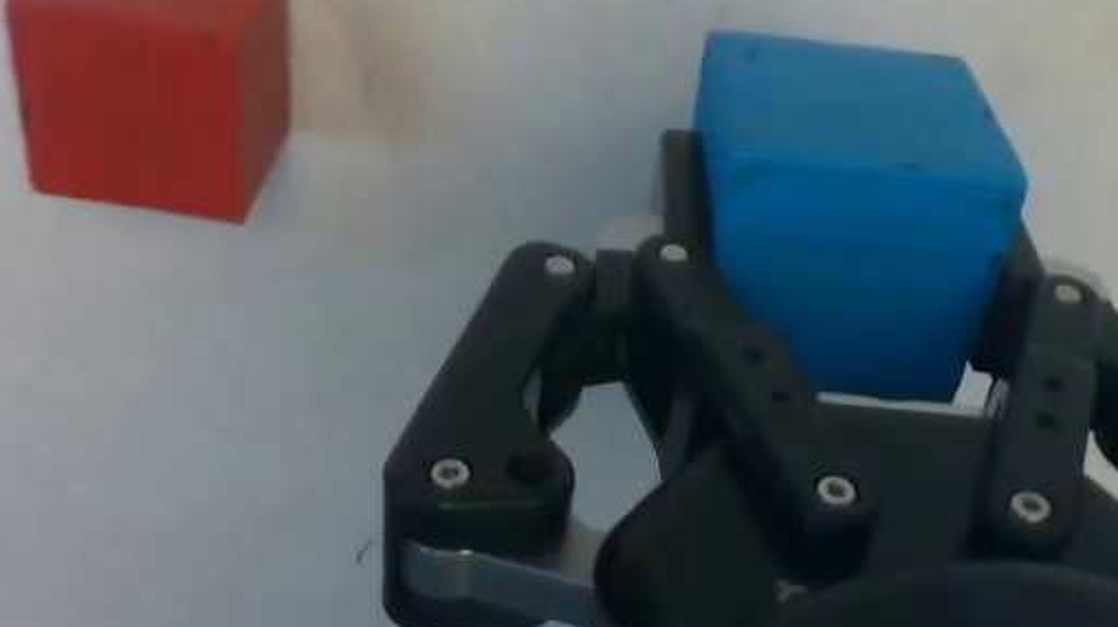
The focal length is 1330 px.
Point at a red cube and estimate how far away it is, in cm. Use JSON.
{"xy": [150, 34], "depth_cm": 29.0}
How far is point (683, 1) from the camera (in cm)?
33.5
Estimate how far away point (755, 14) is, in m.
0.337
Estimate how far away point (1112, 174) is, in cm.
36.3
